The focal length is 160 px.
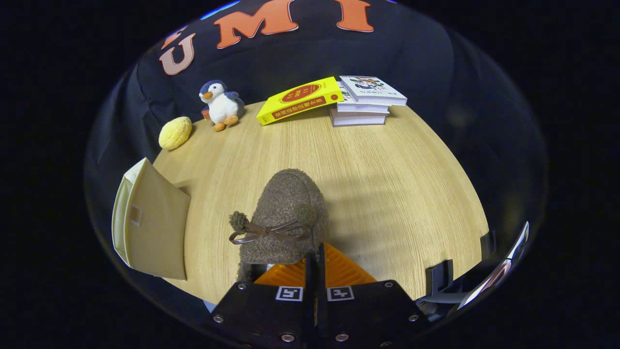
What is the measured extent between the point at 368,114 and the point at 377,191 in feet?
0.803

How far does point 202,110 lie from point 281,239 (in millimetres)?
642

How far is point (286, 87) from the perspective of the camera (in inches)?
22.83

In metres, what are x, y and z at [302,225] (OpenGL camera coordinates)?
(-0.012, -0.045, -0.137)

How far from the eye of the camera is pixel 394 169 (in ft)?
1.011

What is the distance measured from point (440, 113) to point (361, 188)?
835 mm

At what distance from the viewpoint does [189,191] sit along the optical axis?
33.0 centimetres

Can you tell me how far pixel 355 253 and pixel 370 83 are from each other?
0.530 metres

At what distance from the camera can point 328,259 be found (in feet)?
0.375

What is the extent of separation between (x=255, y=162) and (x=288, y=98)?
25.7cm

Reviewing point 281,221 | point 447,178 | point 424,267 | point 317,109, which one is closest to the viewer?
point 281,221

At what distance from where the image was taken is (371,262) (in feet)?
0.682

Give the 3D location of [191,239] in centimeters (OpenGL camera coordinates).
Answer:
(-27.8, -15.1, -25.2)

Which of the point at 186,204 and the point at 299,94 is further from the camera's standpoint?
the point at 299,94

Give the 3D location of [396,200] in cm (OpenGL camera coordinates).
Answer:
(15.1, -4.3, -26.7)

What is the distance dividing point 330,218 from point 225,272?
23.3 cm

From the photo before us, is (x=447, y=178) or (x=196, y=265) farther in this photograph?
(x=447, y=178)

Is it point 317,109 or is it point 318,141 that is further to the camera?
point 317,109

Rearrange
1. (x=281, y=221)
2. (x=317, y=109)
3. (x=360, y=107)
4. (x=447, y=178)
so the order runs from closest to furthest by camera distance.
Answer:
(x=281, y=221), (x=447, y=178), (x=360, y=107), (x=317, y=109)

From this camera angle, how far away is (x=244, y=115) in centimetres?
51.4

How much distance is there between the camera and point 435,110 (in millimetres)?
600

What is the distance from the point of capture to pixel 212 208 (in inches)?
11.68

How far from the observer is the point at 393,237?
228mm
